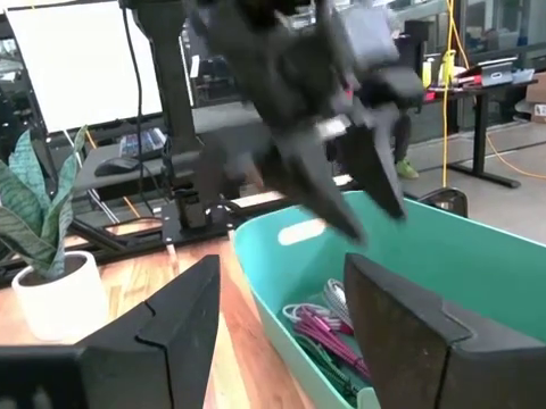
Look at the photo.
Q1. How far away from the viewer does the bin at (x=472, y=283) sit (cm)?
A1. 33.2

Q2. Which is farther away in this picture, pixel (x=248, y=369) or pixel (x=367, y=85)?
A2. pixel (x=248, y=369)

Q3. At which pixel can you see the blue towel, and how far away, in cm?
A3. not in this picture

